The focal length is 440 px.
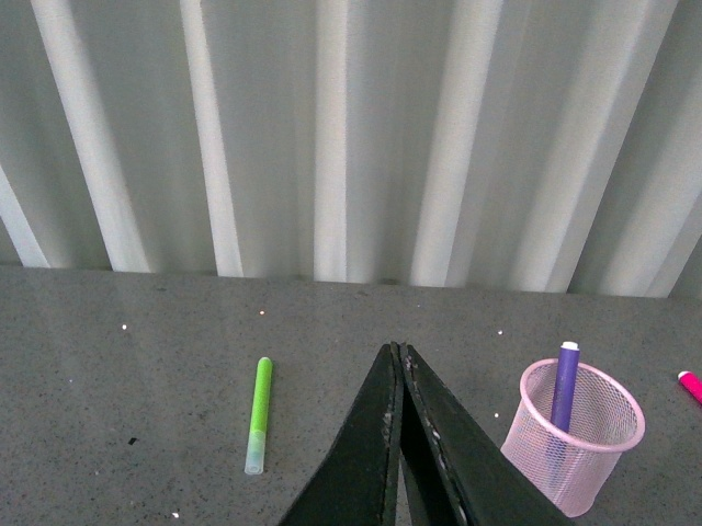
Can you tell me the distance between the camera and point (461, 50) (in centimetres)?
48.4

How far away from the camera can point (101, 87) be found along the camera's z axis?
506 mm

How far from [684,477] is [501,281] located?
0.34 metres

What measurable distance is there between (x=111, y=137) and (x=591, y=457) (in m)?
0.60

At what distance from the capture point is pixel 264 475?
378 mm

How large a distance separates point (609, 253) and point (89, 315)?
736 millimetres

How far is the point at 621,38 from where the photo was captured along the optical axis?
469 millimetres

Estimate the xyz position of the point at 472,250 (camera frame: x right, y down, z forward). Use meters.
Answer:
(0.175, -0.027, 0.634)

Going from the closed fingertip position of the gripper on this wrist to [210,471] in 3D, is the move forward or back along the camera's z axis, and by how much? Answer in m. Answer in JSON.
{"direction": "forward", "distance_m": 0.276}

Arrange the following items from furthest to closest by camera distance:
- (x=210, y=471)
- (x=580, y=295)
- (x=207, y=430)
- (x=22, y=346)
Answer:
1. (x=580, y=295)
2. (x=22, y=346)
3. (x=207, y=430)
4. (x=210, y=471)

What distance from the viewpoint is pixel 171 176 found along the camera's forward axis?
0.60 meters

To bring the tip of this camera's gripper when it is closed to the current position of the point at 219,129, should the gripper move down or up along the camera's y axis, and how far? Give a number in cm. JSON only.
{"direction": "up", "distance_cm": 18.7}

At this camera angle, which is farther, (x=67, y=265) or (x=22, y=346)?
(x=67, y=265)

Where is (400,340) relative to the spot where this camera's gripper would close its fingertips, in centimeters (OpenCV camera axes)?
(5.3, 6.7, 44.6)

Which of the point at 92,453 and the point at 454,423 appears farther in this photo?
the point at 92,453

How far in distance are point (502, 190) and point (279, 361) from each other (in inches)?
14.89

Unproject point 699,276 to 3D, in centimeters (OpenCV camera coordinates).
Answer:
(53.5, 1.1, 66.7)

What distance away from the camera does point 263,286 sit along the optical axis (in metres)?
0.64

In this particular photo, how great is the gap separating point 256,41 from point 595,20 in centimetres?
37.7

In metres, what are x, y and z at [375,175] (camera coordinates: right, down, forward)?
(0.032, -0.122, 0.574)

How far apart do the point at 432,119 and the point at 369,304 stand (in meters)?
0.26

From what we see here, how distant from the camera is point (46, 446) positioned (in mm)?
392

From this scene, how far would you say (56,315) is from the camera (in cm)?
55.8

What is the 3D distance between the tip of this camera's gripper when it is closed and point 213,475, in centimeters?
34.1

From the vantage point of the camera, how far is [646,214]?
0.59 metres

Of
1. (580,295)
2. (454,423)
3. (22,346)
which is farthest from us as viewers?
(580,295)

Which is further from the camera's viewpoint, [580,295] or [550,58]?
[580,295]
